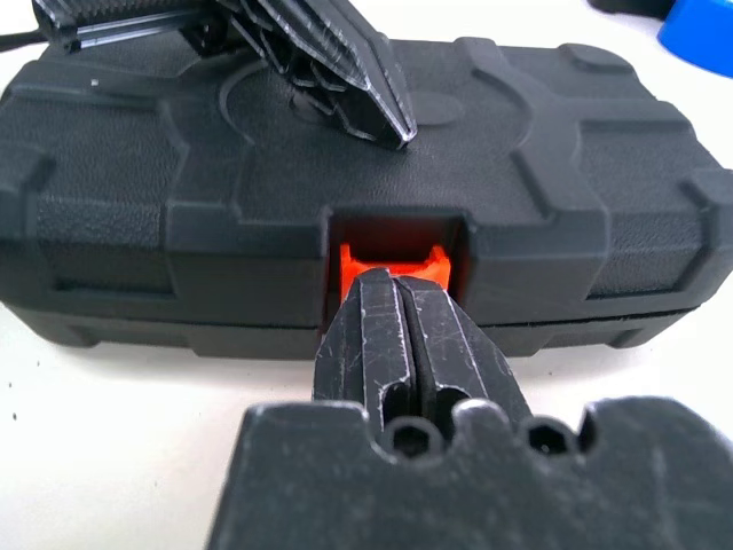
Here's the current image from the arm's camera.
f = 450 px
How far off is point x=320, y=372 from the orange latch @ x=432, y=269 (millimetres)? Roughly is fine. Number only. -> 57
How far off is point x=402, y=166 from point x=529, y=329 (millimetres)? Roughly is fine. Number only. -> 63
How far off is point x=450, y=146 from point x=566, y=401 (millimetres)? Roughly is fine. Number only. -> 95
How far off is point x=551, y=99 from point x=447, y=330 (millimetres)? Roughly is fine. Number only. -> 131
